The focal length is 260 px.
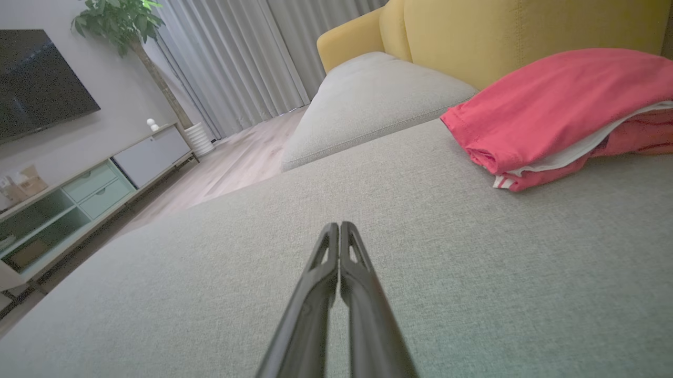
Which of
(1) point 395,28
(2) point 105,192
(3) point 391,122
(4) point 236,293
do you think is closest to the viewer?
(4) point 236,293

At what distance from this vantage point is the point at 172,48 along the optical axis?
3.285 m

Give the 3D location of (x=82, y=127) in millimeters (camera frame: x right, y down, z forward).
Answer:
(-2185, -705, 2130)

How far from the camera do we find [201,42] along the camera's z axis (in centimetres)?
323.2

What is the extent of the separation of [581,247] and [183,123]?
3.698 metres

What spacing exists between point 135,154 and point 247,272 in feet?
8.579

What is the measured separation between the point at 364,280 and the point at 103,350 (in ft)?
1.078

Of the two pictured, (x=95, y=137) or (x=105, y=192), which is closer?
(x=105, y=192)

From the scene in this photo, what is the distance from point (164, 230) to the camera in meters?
0.450

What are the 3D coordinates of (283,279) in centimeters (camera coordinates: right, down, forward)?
(-4.8, 6.3, 23.4)

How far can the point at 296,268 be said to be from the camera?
0.239m

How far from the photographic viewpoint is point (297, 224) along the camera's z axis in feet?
0.959

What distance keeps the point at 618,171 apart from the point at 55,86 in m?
3.161

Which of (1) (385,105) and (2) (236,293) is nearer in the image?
(2) (236,293)

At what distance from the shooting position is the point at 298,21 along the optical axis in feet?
10.090

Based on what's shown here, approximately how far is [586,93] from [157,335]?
437 mm

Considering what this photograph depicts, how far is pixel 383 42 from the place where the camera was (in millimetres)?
2317

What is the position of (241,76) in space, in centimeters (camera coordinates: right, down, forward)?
(-127.2, -177.7, 341.2)

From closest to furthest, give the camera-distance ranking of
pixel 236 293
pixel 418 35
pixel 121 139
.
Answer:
pixel 236 293, pixel 418 35, pixel 121 139

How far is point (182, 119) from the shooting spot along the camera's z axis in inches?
121.05

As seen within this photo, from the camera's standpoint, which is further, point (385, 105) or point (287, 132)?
point (287, 132)

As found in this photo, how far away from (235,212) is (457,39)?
75.6 cm

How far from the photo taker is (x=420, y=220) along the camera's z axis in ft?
0.753
